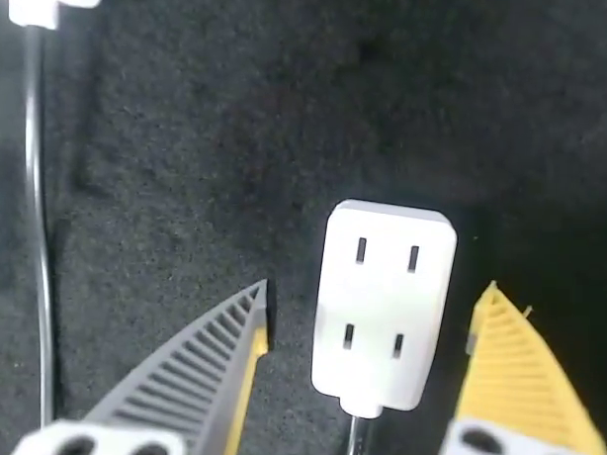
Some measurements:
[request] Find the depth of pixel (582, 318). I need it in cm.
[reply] 11.8 cm
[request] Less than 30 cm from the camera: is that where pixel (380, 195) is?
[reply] yes
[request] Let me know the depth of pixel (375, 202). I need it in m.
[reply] 0.124 m
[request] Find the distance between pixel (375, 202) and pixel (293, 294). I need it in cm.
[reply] 3.7 cm
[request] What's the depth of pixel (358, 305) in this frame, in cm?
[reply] 11.2 cm
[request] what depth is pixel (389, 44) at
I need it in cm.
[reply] 11.7 cm
